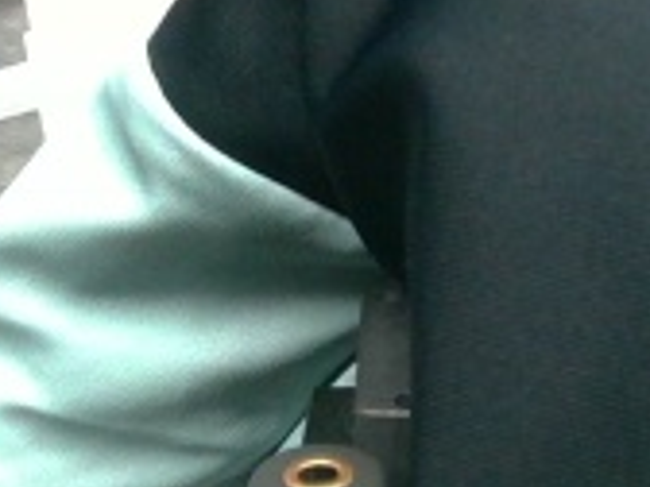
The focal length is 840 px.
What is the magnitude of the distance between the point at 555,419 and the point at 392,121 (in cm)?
3.1

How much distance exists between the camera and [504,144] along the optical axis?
7.3 cm

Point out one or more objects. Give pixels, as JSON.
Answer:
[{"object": "mint cloth", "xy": [133, 334]}]

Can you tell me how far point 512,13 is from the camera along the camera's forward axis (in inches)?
2.97

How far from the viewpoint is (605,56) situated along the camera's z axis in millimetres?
73

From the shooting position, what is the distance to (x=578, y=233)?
71mm

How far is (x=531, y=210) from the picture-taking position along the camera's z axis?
0.072 metres

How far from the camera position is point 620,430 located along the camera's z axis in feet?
0.221

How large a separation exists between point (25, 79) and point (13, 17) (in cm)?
14.2

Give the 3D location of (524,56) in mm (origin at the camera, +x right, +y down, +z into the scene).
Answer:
(18, -17, 74)

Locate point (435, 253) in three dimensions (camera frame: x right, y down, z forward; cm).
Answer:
(1.0, 0.1, 7.4)

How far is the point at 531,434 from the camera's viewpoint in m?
0.069

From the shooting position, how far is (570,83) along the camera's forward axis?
0.073 metres
